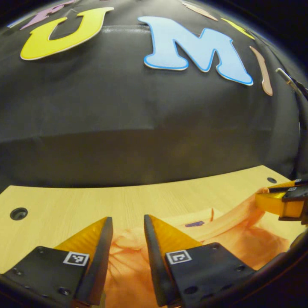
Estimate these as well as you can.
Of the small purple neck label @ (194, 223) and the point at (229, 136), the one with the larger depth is the point at (229, 136).
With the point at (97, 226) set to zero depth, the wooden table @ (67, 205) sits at 15.2 cm.
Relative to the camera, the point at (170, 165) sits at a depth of 39.5 cm.
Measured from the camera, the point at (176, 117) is 35.0 cm away.
